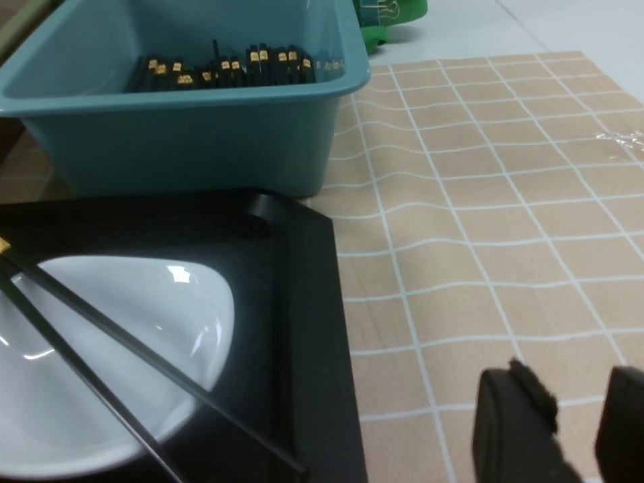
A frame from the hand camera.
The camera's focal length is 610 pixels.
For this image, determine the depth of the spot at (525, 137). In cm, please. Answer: Roughly 48.1 centimetres.
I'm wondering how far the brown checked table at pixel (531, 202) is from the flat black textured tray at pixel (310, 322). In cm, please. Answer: Roughly 20.2 centimetres.
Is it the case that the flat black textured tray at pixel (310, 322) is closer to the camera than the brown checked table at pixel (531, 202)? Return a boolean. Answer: True
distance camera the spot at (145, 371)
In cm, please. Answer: Roughly 28.7 centimetres.
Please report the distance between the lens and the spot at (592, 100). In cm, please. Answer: Roughly 52.6 centimetres.
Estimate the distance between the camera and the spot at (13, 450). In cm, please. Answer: Roughly 24.2 centimetres.
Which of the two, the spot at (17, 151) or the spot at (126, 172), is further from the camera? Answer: The spot at (17, 151).
